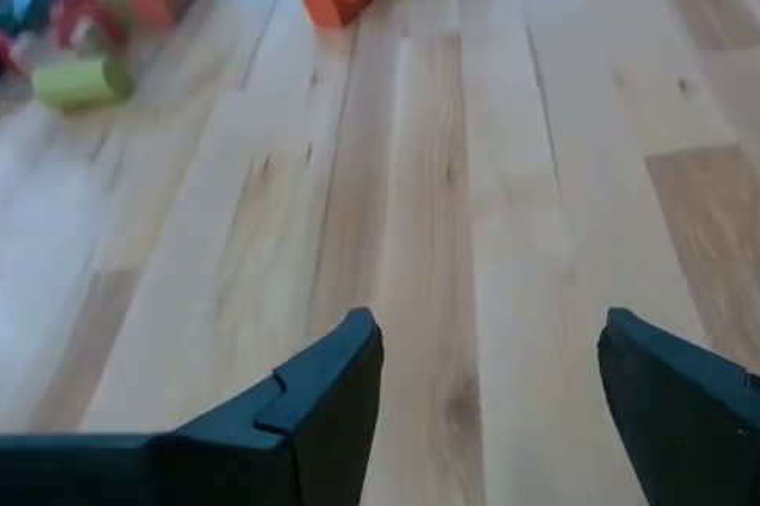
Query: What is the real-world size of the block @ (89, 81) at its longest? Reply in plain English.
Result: I make the block @ (89, 81) about 6.7 cm.
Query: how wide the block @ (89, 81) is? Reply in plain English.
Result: Best guess: 3.1 cm.
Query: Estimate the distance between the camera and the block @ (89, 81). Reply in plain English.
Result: Its depth is about 36.2 cm.
